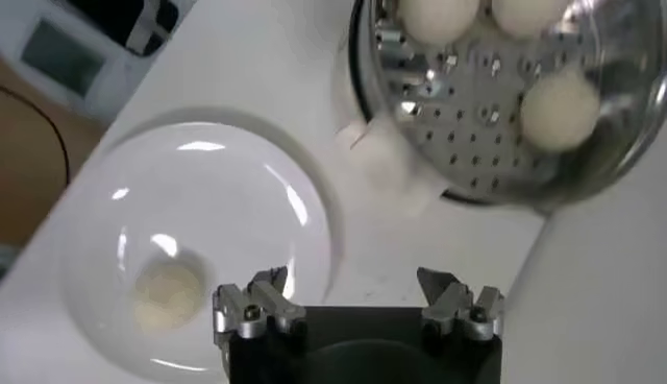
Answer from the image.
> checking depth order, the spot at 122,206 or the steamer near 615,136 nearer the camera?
The steamer near 615,136
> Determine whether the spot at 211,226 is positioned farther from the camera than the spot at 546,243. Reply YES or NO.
NO
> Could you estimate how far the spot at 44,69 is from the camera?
85.4 centimeters
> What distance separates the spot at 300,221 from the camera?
44.7 centimeters
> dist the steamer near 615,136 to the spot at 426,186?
19.6 centimeters
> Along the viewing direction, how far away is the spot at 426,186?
28.9 centimeters
